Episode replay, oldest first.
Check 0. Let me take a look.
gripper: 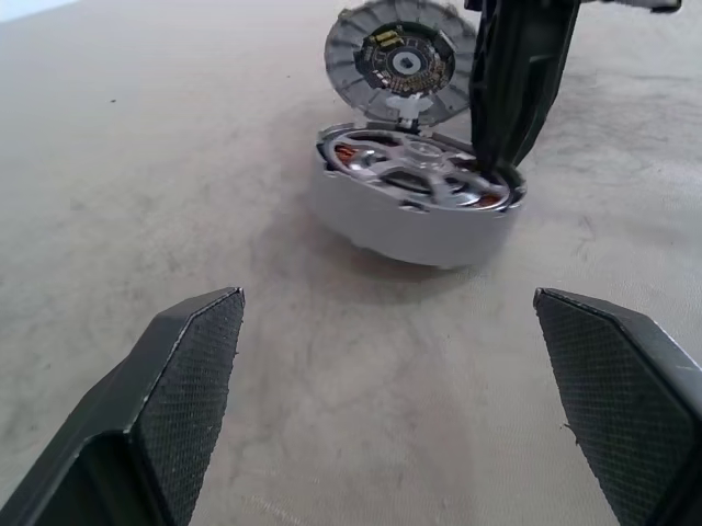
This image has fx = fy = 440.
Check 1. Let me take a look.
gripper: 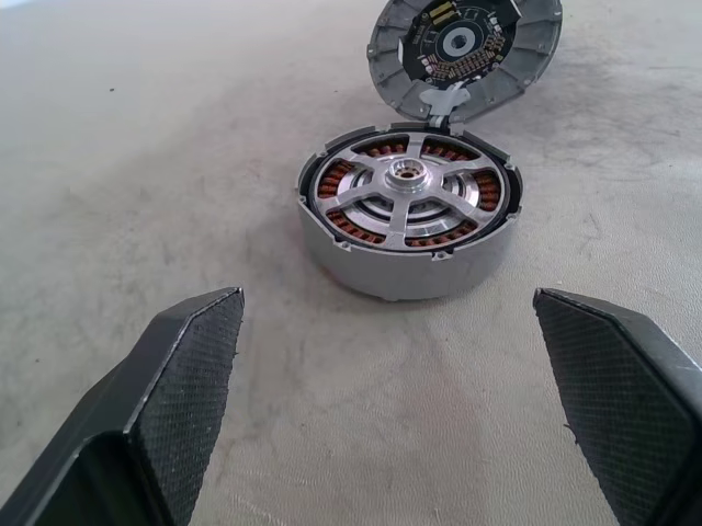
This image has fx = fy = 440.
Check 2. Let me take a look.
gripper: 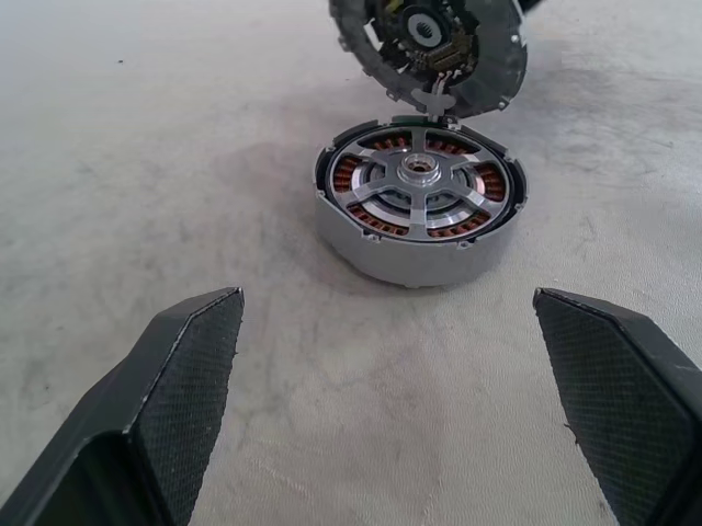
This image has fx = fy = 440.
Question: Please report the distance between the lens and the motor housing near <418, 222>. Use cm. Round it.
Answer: 16 centimetres

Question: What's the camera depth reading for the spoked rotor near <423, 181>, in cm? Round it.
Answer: 18 centimetres

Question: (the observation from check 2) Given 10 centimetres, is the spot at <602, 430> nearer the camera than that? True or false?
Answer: True

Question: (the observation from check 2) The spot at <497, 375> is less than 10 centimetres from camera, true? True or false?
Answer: False

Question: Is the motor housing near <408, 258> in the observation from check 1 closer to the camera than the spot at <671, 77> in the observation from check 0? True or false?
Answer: True

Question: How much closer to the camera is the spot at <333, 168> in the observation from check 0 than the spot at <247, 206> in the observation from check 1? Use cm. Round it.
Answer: 4 centimetres

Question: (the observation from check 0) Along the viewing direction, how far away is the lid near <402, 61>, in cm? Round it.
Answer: 20 centimetres

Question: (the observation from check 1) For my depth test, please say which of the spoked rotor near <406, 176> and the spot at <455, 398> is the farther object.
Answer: The spoked rotor near <406, 176>

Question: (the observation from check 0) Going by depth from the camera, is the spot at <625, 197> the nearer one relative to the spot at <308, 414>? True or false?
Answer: False

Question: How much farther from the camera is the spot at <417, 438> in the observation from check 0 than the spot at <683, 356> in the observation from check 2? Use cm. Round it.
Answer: 6 centimetres

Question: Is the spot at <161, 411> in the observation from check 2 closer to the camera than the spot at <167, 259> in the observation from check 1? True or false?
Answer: True

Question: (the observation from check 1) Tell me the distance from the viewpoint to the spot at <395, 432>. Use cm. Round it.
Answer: 13 centimetres

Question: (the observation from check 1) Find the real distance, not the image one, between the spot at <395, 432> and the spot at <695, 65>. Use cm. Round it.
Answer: 33 centimetres

